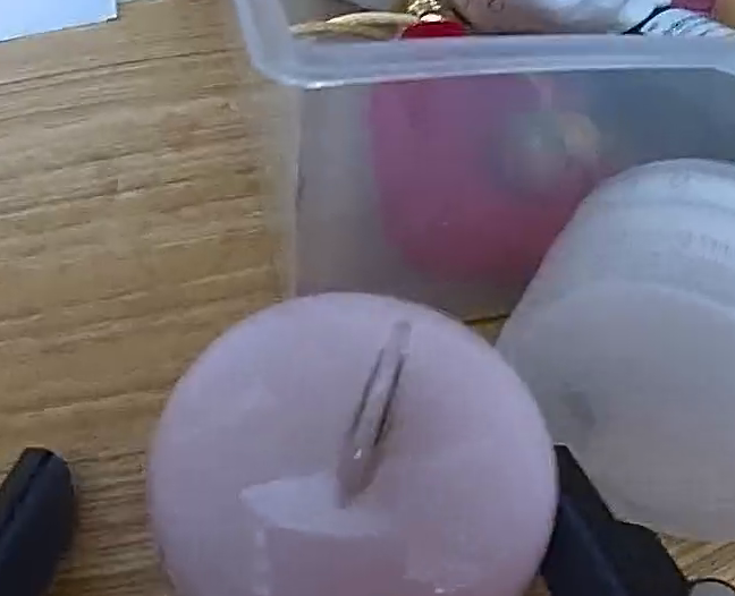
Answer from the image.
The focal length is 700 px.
sensor-to-pink round case located at (351, 488) distance (mm):
87
sensor-to-white round container located at (694, 347) distance (mm):
91
sensor-to-spot at pixel (438, 138) distance (mm):
99
sensor-to-spot at pixel (202, 578) distance (mm):
84
sensor-to-spot at pixel (216, 197) distance (mm):
165
